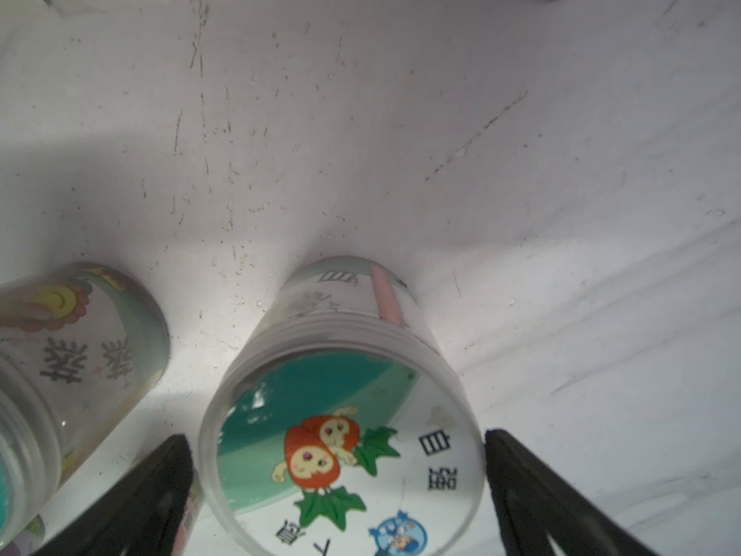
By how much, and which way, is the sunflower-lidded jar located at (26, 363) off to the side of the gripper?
I'd say 0.106 meters to the left.

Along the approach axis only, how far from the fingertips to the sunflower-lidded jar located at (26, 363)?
0.018 meters forward.

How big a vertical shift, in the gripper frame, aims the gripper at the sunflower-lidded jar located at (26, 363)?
Approximately 0.014 meters up.

